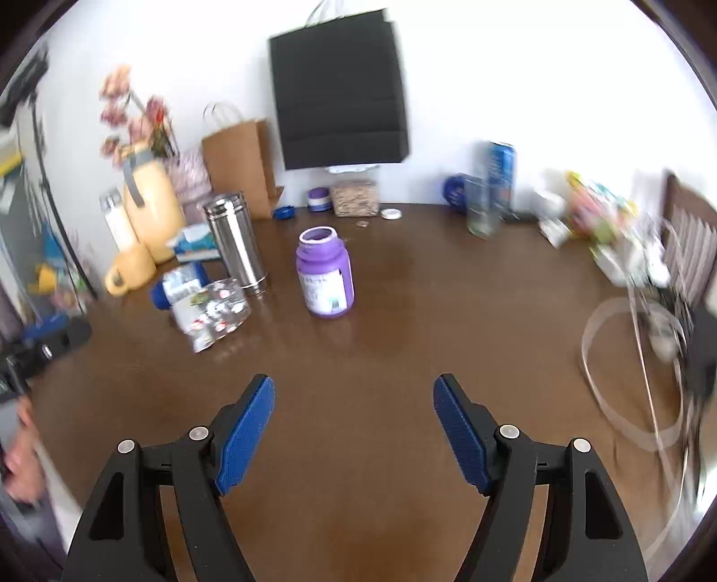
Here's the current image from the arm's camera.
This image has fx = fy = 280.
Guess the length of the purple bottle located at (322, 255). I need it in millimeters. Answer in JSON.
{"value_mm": 109}
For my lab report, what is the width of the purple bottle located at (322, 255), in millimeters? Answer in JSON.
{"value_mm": 59}
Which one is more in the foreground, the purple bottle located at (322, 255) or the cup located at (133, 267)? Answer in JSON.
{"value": "purple bottle"}
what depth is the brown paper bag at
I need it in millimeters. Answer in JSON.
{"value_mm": 576}
